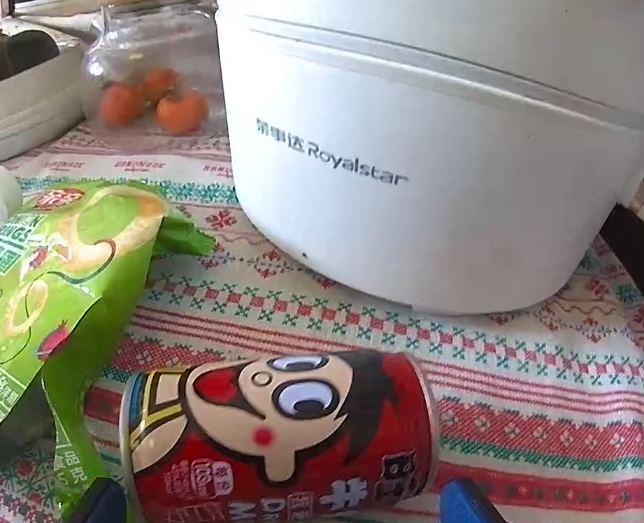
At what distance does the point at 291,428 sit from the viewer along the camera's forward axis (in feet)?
0.337

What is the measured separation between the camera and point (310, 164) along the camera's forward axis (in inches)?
6.36

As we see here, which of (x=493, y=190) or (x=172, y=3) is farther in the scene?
(x=172, y=3)

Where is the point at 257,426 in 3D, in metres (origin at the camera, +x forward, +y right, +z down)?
(0.102, -0.016, 0.041)

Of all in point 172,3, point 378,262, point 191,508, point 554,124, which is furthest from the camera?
point 172,3

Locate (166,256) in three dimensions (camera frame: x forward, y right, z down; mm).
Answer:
(211, -79, -4)

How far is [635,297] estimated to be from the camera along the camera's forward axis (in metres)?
0.234

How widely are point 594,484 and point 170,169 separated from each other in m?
0.298

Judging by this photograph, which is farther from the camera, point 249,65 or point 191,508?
point 249,65

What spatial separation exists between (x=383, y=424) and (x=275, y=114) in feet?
0.385

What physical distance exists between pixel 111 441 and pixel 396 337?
0.126m

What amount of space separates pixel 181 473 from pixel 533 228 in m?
0.151

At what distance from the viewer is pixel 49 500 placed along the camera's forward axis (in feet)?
0.377

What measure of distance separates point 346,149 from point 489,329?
11.0 centimetres

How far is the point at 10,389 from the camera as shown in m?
0.117

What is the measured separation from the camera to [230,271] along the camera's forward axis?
207 mm

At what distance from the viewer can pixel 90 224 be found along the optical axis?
0.169 m

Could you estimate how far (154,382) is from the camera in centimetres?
11.0

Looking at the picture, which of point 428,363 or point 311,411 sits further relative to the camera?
point 428,363

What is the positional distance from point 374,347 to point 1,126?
0.331 metres

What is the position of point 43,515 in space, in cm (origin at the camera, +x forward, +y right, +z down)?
(11.0, -10.1, 8.6)

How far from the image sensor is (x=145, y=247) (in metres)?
0.161

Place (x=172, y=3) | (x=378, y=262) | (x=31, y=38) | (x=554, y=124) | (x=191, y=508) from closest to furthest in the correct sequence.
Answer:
(x=191, y=508) → (x=554, y=124) → (x=378, y=262) → (x=172, y=3) → (x=31, y=38)
